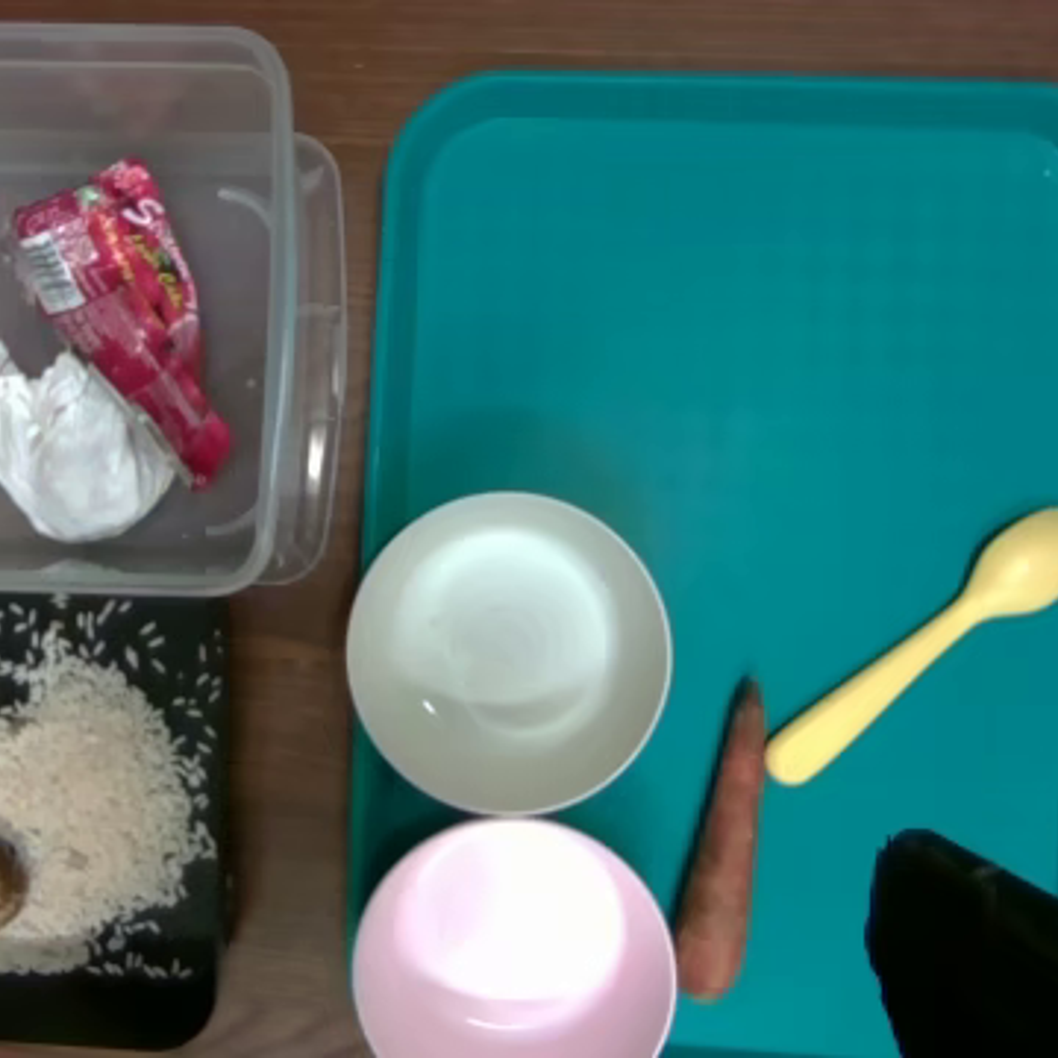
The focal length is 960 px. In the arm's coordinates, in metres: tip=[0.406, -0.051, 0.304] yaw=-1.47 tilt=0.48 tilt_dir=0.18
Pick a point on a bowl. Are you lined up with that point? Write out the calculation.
Bowl: pixel (512, 633)
Spot straight below the gripper: (449, 631)
Error right in the picture ≈ 0.026 m
Error up in the picture ≈ -0.001 m
Picture right, in the arm's axes = (cos(yaw), sin(yaw)) = (cos(-1.47), sin(-1.47)) = (0.101, -0.995)
Picture up, in the arm's axes = (-sin(yaw), cos(yaw)) = (0.995, 0.101)
Move = error right * picture right + error up * picture up = 0.026 * (0.101, -0.995) + (-0.001) * (0.995, 0.101) = (0.002, -0.026) m
Goal = tip + move = (0.406, -0.051) + (0.002, -0.026) = (0.408, -0.077) m
Distance to move = sqrt(0.002^2 + (-0.026)^2) = 0.026 m
Lined up (within 0.02 m)? 0.026 >= 0.02, so no
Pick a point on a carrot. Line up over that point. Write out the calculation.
Carrot: pixel (715, 912)
Spot straight below the gripper: (449, 631)
Error right in the picture ≈ 0.106 m
Error up in the picture ≈ -0.108 m
Picture right, in the arm's axes = (cos(yaw), sin(yaw)) = (cos(-1.47), sin(-1.47)) = (0.101, -0.995)
Picture up, in the arm's axes = (-sin(yaw), cos(yaw)) = (0.995, 0.101)
Move = error right * picture right + error up * picture up = 0.106 * (0.101, -0.995) + (-0.108) * (0.995, 0.101) = (-0.097, -0.116) m
Goal = tip + move = (0.406, -0.051) + (-0.097, -0.116) = (0.309, -0.167) m
Distance to move = sqrt((-0.097)^2 + (-0.116)^2) = 0.151 m
Lined up to begin with (within 0.02 m)? 0.151 >= 0.02, so no
